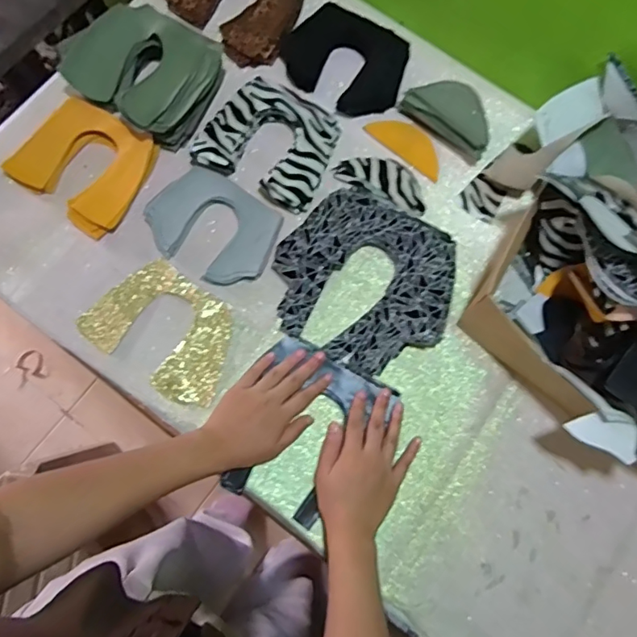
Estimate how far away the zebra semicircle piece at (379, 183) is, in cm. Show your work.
Edges: (333, 168), (425, 212)
Physical size ~ 12.8 cm
Size in pixels = sqrt((425 - 333)**2 + (212 - 168)**2) = 102 px
Focal length ~ 520 px
Distance = focal length * physical size / size in pixels = 520 * 12.8 / 102 = 65.3 cm
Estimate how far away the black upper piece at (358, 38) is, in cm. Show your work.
Edges: (283, 40), (397, 96)
Physical size ~ 16.6 cm
Size in pixels = sqrt((397 - 283)**2 + (96 - 40)**2) = 127 px
Distance = focal length * physical size / size in pixels = 520 * 16.6 / 127 = 68.0 cm
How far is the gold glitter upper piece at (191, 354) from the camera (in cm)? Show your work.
Edges: (81, 314), (208, 406)
Physical size ~ 18.1 cm
Size in pixels = sqrt((208 - 81)**2 + (406 - 314)**2) = 157 px
Distance = focal length * physical size / size in pixels = 520 * 18.1 / 157 = 59.9 cm
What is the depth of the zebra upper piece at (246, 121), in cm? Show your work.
Edges: (204, 125), (320, 182)
Physical size ~ 15.9 cm
Size in pixels = sqrt((320 - 204)**2 + (182 - 125)**2) = 129 px
Distance = focal length * physical size / size in pixels = 520 * 15.9 / 129 = 64.1 cm
